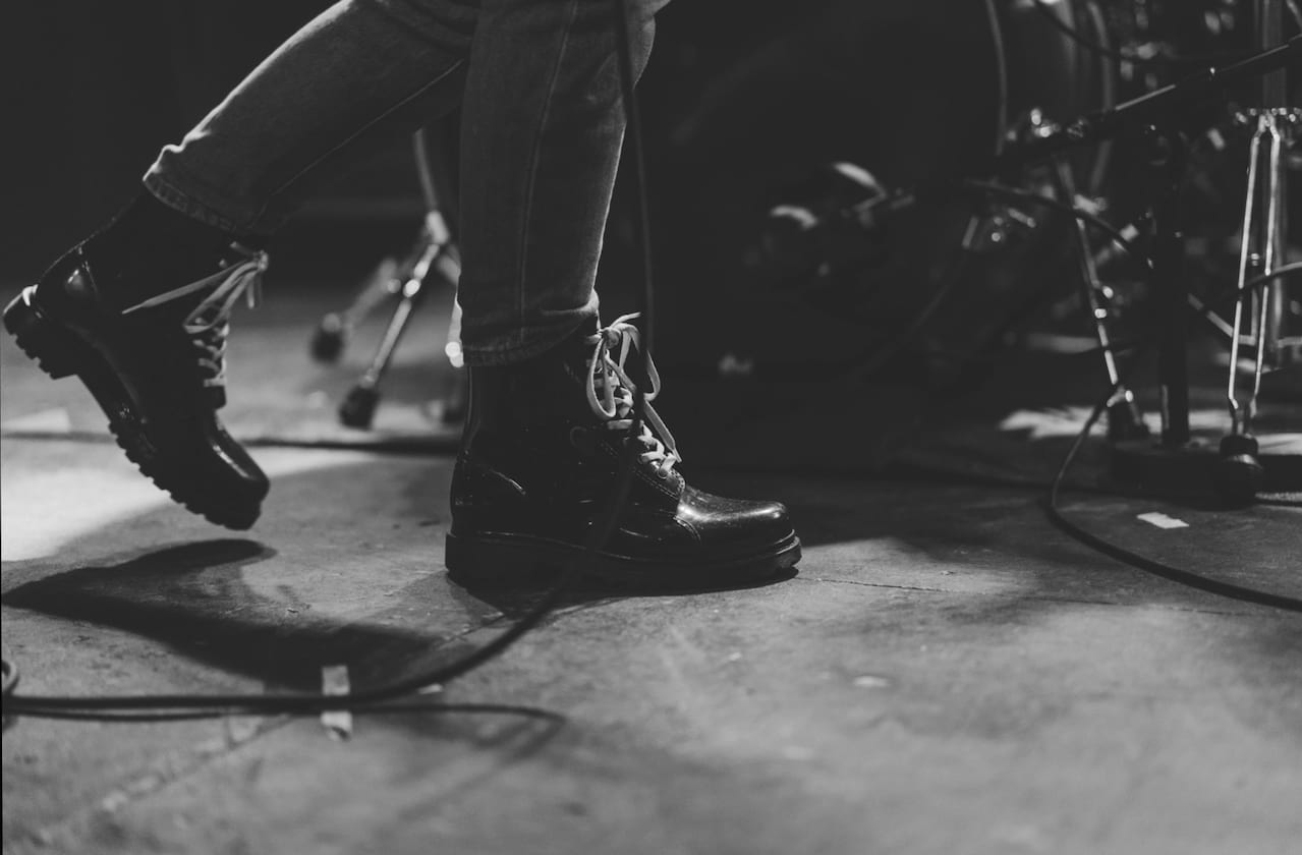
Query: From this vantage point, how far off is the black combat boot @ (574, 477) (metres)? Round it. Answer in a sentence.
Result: From the look of it, the black combat boot @ (574, 477) is 1.7 meters from the camera.
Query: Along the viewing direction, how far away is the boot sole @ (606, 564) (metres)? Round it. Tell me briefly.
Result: The depth of the boot sole @ (606, 564) is 1.7 meters.
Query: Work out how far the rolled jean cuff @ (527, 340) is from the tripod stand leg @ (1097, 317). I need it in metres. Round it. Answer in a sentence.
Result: From the rolled jean cuff @ (527, 340) to the tripod stand leg @ (1097, 317) it is 0.8 meters.
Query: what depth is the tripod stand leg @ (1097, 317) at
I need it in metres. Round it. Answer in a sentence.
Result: The range from the camera to the tripod stand leg @ (1097, 317) is 2.2 meters.
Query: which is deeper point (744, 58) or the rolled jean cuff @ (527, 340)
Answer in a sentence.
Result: Comparing point (744, 58) with the rolled jean cuff @ (527, 340), the object at greater depth is point (744, 58).
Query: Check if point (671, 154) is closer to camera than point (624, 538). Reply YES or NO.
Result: NO
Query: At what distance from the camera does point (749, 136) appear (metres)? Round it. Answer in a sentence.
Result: Seen from the camera, point (749, 136) lies at a depth of 2.5 meters.
